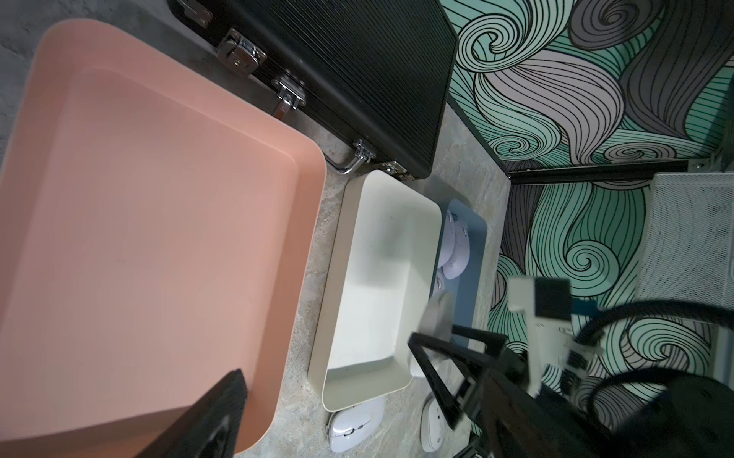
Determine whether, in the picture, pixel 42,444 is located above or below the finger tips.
Below.
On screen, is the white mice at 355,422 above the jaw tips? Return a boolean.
False.
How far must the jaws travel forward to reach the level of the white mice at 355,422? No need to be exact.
Roughly 14 cm.
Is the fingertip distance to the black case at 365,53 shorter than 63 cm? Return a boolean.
True
